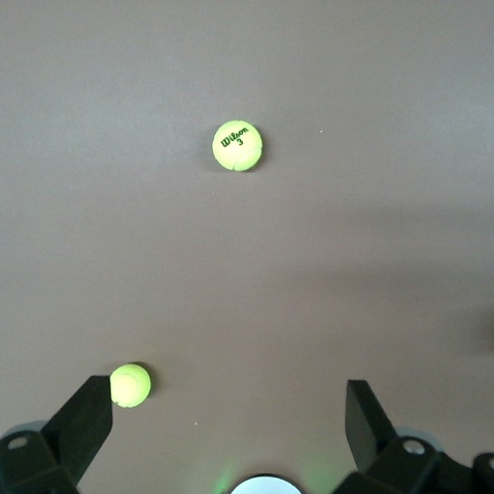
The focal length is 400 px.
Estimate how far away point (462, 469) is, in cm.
10.5
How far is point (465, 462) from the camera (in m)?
0.69
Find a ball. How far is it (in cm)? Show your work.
Pixel: (238, 141)
Edge pixels: (237, 120), (237, 170)
Size in pixels = 170 - 120 = 50 px
True size: about 6.5 cm
Depth = focal length * true size / size in pixels = 400 * 6.5 / 50 = 52.0 cm
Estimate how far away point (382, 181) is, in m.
0.59
